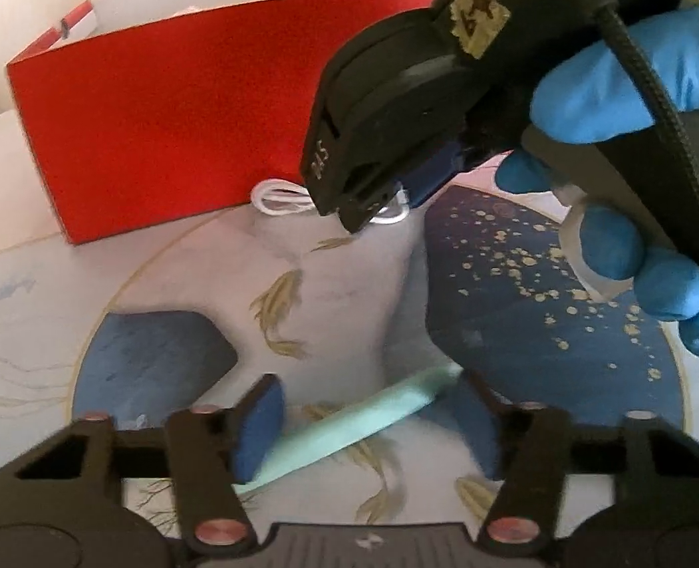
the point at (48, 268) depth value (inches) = 9.2
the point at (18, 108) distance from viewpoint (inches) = 7.3
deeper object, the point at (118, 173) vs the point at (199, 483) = point at (118, 173)
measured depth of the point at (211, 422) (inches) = 4.1
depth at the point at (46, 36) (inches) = 8.7
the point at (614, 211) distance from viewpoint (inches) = 4.4
